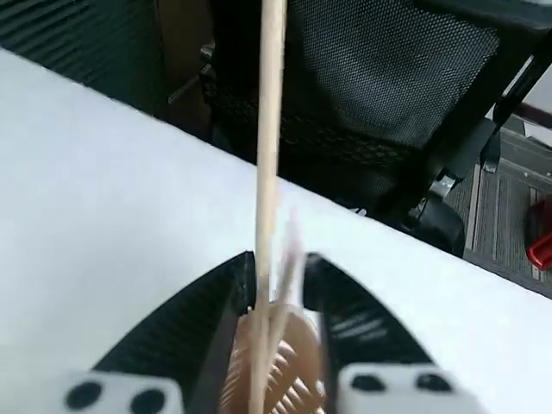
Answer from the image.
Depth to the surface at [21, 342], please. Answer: 27.2 cm
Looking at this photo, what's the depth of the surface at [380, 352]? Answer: 8.6 cm
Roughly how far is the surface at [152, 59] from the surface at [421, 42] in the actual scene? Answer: 83.5 cm
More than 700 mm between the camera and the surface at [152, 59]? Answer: yep
